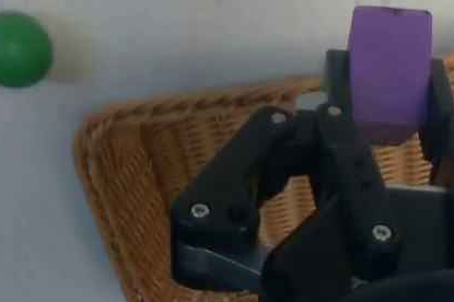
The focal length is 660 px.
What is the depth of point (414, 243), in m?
0.139
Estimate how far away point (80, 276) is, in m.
0.523
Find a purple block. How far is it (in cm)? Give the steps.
Position in the image: (390, 43)
Endpoints: (390, 8), (390, 143)
Size in the image = 143 - 8 = 135 px
Physical size ~ 4.2 cm
Distance from the camera = focal length * physical size / size in the image = 660 * 4.2 / 135 = 20.5 cm
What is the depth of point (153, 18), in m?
0.402
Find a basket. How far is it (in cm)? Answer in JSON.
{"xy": [139, 151], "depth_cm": 43.9}
